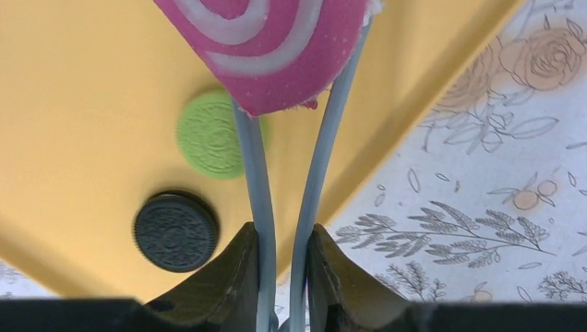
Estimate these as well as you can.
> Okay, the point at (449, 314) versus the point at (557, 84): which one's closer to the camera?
the point at (449, 314)
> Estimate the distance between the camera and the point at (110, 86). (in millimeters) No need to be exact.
~199 millimetres
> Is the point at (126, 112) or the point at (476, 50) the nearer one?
the point at (476, 50)
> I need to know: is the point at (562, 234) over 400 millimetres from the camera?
no
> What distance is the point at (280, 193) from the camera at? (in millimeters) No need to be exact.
~207 millimetres
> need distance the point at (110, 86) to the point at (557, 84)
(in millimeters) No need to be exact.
~210 millimetres
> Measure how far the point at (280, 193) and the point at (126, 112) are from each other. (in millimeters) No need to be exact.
~88 millimetres
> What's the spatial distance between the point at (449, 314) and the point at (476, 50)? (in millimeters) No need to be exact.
~158 millimetres
